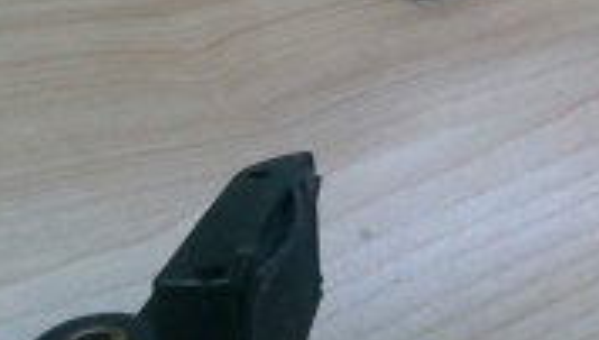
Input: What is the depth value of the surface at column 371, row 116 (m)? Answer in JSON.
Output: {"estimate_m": 0.199}
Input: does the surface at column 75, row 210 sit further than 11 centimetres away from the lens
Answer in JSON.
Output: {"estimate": true}
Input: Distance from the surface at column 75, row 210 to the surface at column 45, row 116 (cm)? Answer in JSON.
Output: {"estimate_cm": 2.8}
